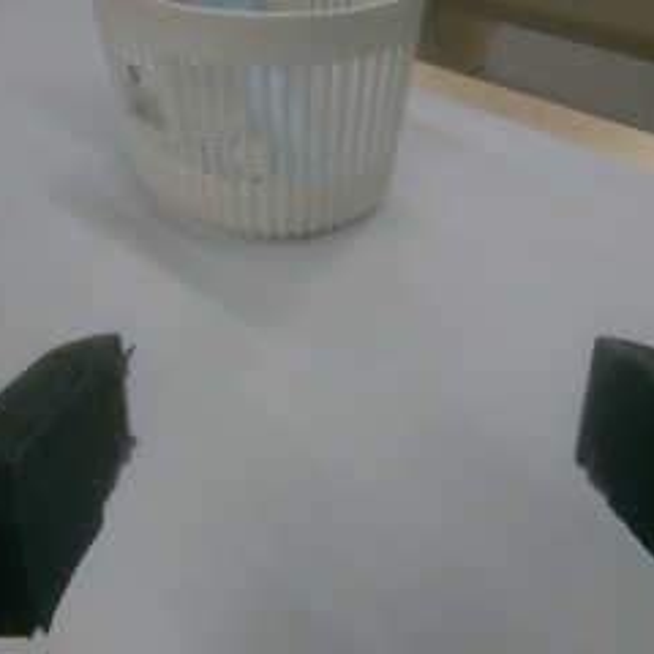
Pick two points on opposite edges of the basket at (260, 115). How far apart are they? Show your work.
Physical size ~ 12.7 cm
Edge pixels: (126, 118), (401, 118)
Size in pixels = 401 - 126 = 275 px
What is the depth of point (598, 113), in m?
2.007
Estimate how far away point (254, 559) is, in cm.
17.6
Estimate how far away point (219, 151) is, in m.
0.258
